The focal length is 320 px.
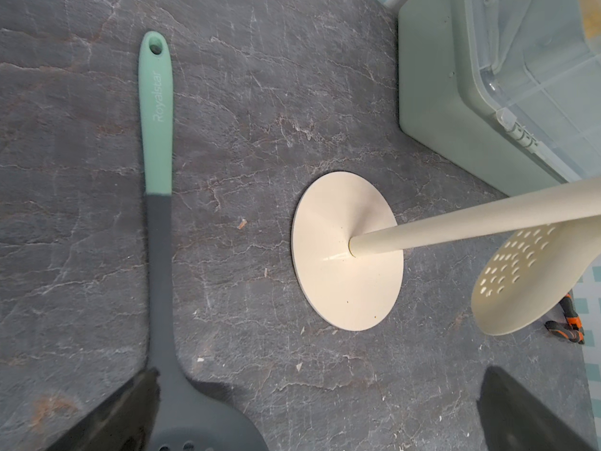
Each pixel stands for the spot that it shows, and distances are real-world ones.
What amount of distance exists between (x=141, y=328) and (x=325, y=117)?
9.21 inches

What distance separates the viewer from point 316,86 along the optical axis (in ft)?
1.050

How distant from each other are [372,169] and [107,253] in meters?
0.256

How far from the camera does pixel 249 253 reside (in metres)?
0.249

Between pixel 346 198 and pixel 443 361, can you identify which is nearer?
pixel 346 198

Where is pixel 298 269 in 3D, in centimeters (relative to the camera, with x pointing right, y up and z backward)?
(0.0, -3.3, -26.8)

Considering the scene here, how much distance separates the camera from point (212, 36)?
0.264 m

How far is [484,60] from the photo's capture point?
285 millimetres

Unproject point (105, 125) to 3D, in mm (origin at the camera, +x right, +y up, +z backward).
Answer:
(-123, 60, -209)

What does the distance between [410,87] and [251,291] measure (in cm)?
28.9

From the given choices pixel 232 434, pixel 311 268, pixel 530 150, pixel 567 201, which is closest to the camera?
pixel 567 201

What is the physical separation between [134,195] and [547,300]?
25.4cm

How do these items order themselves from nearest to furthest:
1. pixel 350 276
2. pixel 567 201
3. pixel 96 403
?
1. pixel 567 201
2. pixel 96 403
3. pixel 350 276

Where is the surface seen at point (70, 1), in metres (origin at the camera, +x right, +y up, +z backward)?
(-0.148, 0.136, -0.209)

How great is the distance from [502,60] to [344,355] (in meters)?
0.291

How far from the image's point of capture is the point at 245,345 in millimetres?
236

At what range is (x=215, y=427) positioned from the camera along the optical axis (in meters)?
0.206

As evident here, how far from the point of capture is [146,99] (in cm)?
21.6

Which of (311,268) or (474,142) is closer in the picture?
(311,268)

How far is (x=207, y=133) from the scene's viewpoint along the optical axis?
247mm

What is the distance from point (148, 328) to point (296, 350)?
0.110 m

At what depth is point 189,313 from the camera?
0.219 meters
